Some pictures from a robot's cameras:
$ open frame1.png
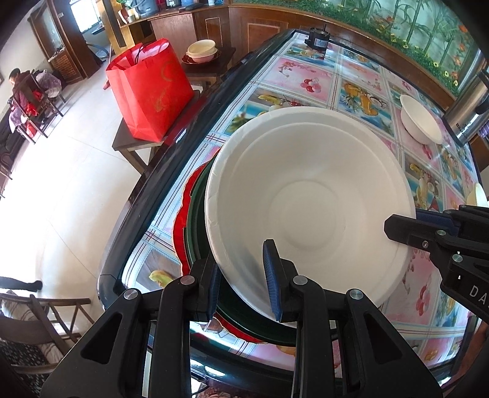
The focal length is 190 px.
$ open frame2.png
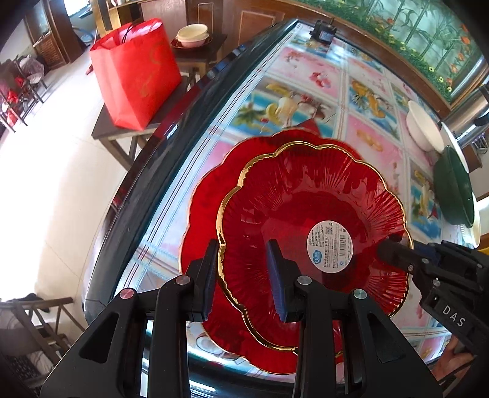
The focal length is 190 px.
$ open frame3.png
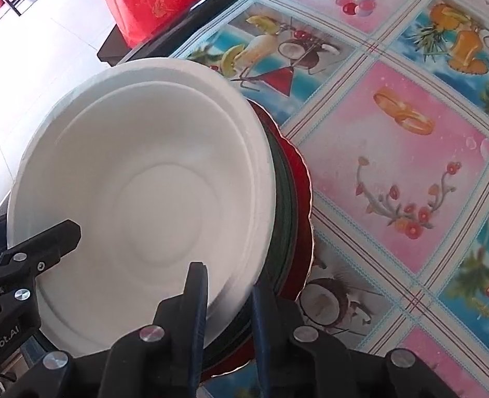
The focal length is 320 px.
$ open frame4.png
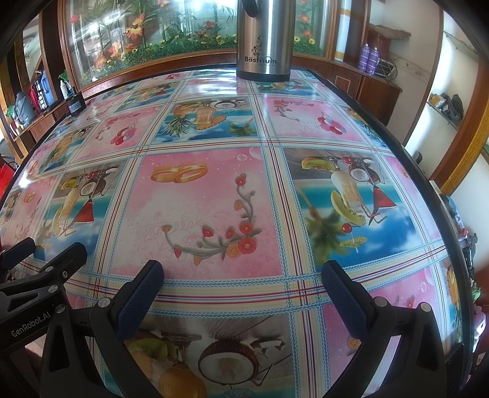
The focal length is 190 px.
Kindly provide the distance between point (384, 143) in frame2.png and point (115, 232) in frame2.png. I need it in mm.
approx 373 mm

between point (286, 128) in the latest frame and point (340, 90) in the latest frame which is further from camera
Point (340, 90) in the latest frame, by depth.

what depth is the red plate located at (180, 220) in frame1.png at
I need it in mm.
Approximately 147 mm.

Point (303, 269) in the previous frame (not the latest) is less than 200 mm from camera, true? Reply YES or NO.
YES.

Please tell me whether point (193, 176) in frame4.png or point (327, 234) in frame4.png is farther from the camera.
The more distant is point (193, 176) in frame4.png.

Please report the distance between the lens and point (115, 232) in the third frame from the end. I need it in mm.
Estimated at 150 mm.

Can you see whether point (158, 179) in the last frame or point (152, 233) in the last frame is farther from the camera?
It's point (158, 179) in the last frame.

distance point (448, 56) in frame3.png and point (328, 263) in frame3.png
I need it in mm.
They're about 211 mm apart.

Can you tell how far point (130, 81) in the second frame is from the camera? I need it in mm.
The camera is 326 mm from point (130, 81) in the second frame.

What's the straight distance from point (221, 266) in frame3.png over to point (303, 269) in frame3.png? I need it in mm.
About 40 mm, straight-line.

